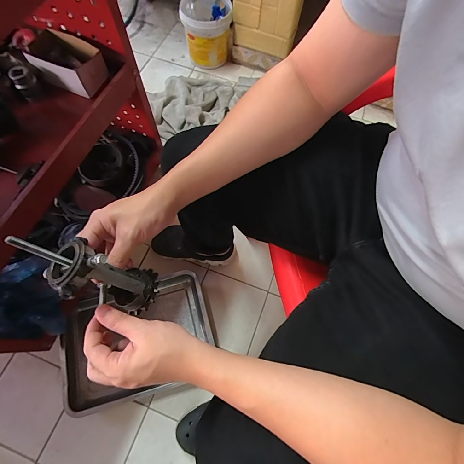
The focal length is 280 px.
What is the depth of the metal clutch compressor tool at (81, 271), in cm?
28.5
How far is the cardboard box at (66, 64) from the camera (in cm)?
62.3
